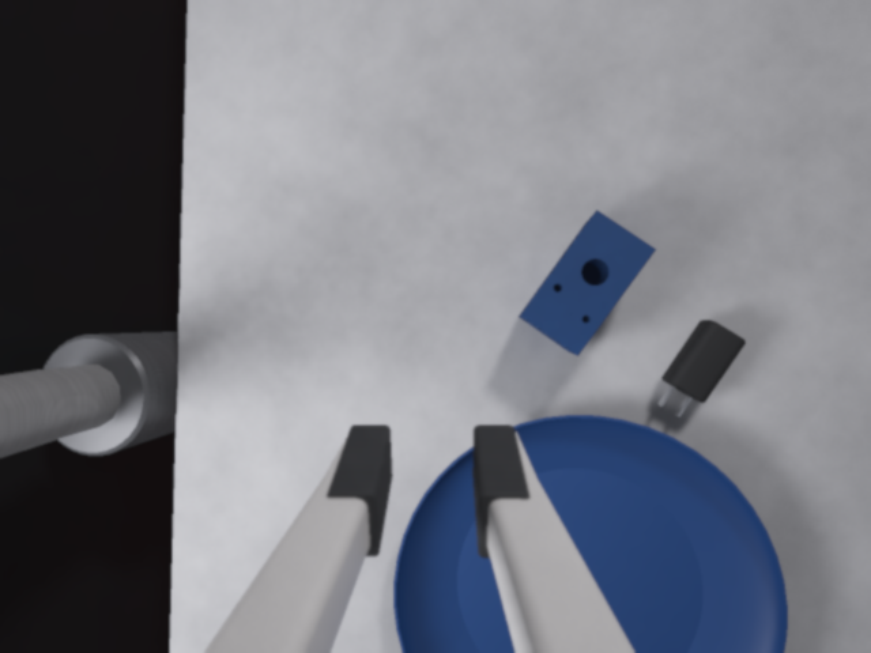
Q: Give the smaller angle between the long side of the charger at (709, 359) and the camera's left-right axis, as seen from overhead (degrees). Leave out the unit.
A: 57
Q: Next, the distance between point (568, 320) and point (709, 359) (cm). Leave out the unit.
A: 9.7
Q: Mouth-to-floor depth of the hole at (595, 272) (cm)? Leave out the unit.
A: 2.7
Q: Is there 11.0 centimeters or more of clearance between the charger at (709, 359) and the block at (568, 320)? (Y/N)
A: N
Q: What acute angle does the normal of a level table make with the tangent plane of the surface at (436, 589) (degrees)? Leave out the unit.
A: 70
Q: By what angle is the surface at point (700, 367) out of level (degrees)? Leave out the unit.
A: 0
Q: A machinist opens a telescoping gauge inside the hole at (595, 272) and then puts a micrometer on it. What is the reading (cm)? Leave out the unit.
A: 1.6
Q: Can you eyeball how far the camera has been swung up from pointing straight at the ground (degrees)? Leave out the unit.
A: 7
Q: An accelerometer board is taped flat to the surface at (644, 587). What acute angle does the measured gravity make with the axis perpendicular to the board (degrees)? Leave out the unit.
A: 0
